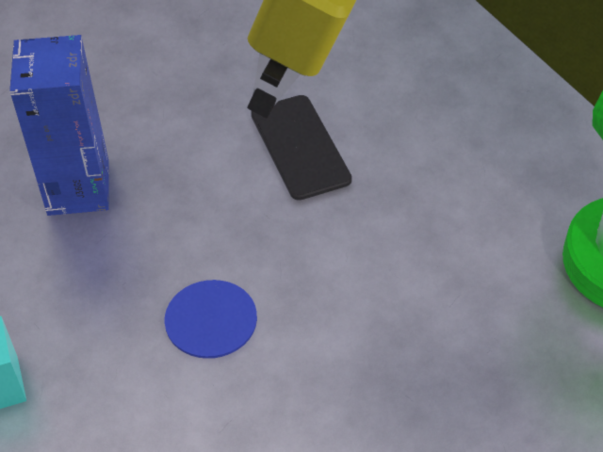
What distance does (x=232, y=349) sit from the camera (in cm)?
106.9

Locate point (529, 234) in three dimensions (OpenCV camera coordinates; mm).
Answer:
(243, 9, 1161)

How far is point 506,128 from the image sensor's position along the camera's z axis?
1259 millimetres

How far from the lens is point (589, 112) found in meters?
1.274

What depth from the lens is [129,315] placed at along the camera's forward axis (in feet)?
3.613

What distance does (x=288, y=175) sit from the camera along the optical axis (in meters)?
1.206

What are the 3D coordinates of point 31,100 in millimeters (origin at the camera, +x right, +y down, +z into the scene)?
(-258, -120, 1053)

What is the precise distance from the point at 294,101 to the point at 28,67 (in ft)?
1.102

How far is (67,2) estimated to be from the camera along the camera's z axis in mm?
1410

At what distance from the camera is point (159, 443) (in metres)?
1.010

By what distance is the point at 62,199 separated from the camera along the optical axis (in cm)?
116.6

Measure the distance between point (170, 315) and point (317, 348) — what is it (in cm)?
15.1

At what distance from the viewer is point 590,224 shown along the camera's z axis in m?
1.123

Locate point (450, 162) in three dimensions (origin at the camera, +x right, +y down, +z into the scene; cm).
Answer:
(16.8, -7.1, 122.7)
